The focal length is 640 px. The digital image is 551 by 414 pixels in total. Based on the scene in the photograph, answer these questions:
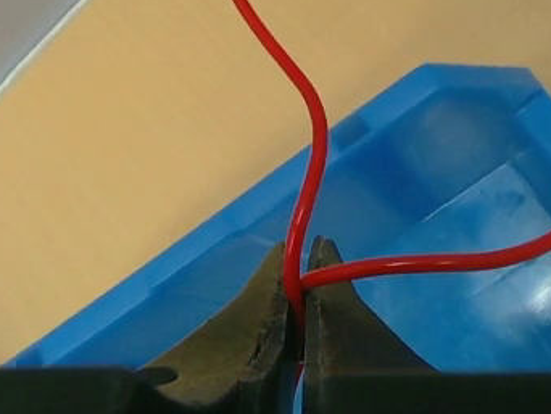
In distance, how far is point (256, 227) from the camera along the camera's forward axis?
21.3cm

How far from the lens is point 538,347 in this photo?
264 mm

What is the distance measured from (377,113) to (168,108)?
197 mm

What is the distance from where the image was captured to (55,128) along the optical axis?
1.304 feet

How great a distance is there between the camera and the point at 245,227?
0.687ft

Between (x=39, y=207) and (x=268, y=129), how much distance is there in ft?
0.490

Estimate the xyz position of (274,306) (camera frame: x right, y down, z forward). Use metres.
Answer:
(0.000, 0.016, 0.103)

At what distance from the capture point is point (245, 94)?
1.151 ft

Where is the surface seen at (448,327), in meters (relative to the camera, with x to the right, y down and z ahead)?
(0.077, 0.053, 0.279)

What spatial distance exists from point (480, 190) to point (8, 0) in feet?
0.959

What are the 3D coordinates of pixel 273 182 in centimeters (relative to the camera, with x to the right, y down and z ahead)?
(0.0, -0.8, 20.6)

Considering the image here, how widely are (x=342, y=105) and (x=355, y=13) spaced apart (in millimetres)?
53

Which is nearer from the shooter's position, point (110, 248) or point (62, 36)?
point (110, 248)

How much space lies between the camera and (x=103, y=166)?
1.236 feet

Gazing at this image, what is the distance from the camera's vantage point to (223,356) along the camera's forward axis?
8.4 centimetres

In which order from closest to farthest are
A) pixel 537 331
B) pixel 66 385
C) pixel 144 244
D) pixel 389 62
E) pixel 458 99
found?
pixel 66 385 → pixel 458 99 → pixel 537 331 → pixel 389 62 → pixel 144 244

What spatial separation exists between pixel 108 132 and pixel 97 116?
0.048 feet

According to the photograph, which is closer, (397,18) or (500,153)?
(500,153)

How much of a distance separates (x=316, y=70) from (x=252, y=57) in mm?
40

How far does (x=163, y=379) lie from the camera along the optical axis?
0.238ft

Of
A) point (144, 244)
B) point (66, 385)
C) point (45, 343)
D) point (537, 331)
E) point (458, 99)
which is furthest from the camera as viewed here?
point (144, 244)

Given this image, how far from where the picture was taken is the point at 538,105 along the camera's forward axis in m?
0.229

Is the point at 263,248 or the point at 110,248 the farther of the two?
the point at 110,248
